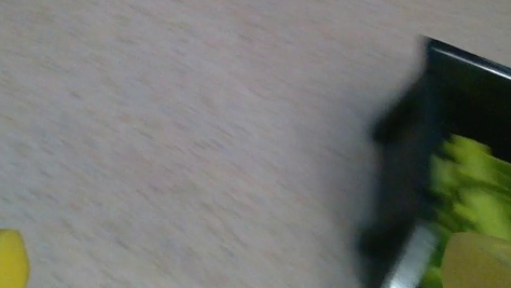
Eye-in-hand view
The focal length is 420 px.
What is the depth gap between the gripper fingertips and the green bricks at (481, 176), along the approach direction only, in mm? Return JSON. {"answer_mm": 159}
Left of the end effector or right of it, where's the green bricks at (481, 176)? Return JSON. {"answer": "right"}
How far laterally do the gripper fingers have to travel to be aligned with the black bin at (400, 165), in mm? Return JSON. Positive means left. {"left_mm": -104}
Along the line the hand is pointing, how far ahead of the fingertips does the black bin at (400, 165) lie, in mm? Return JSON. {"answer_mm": 149}
